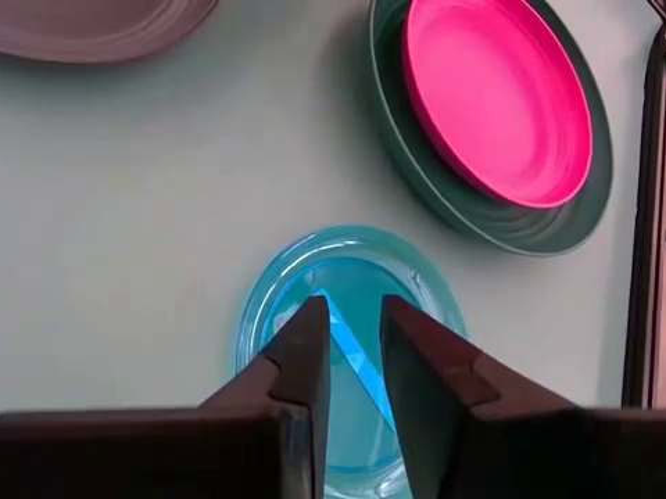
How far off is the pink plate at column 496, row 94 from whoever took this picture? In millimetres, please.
373 millimetres
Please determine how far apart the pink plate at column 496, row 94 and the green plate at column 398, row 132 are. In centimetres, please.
13.9 centimetres
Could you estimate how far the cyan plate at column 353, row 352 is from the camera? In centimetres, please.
27.3 centimetres
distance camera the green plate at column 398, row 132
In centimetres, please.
28.2 centimetres
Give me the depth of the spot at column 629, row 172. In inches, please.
19.0 inches
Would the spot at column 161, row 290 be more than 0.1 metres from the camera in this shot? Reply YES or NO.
YES
